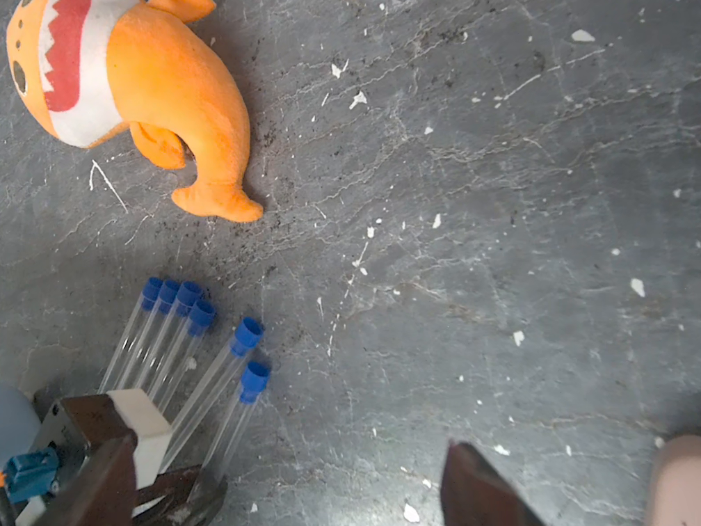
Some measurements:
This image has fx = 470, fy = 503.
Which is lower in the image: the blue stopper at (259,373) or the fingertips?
the fingertips
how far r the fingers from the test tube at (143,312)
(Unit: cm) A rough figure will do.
about 27 centimeters
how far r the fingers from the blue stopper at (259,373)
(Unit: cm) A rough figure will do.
about 19 centimeters
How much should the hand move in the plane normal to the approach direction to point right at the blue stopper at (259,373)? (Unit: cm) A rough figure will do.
left 2 centimeters / down 13 centimeters
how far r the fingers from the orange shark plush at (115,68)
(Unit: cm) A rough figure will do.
about 26 centimeters
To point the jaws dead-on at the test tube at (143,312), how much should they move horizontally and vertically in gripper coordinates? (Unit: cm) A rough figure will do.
left 11 centimeters / down 14 centimeters
